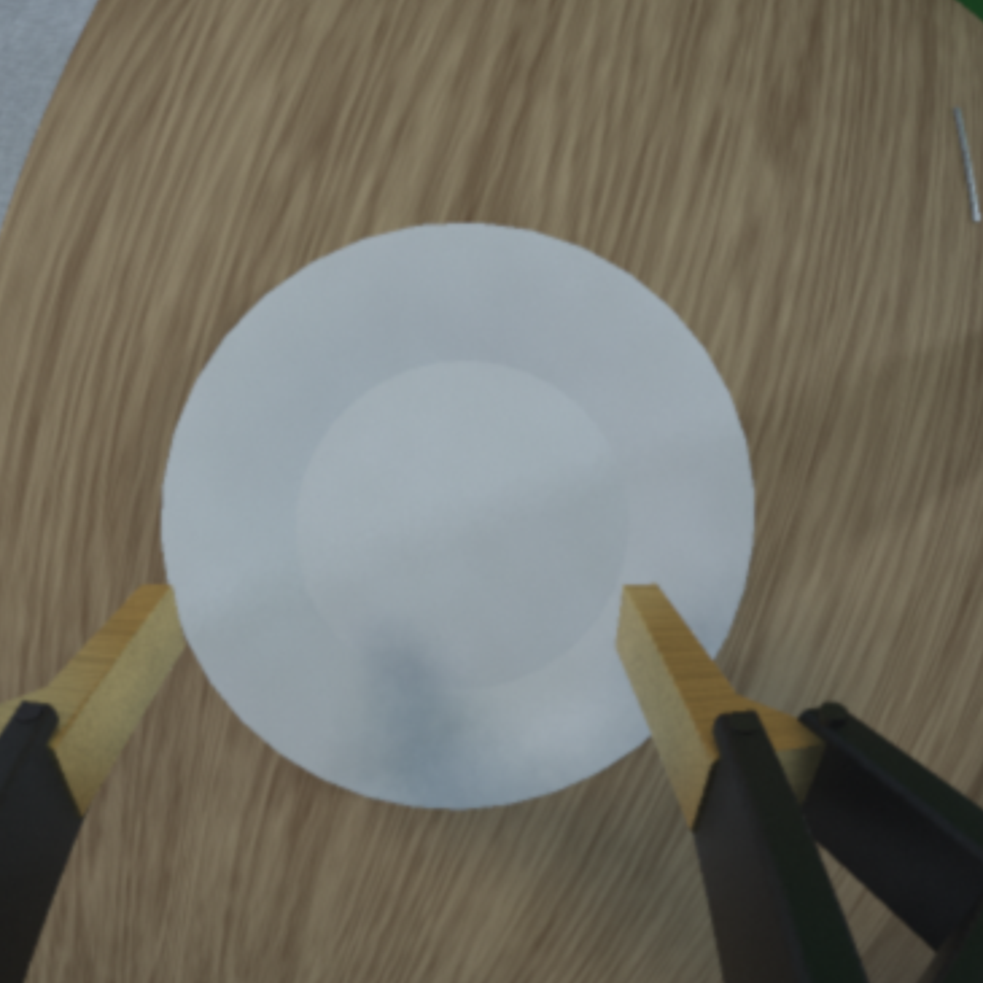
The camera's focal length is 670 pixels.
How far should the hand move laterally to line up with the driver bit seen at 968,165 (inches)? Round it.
Right 10 in.
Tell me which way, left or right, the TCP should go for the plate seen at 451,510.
Right.
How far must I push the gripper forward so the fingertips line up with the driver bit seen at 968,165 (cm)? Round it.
14 cm.
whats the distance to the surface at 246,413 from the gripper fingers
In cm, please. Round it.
11 cm.
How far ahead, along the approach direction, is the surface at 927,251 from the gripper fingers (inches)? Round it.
5 in.
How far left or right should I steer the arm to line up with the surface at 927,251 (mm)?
Right 224 mm.
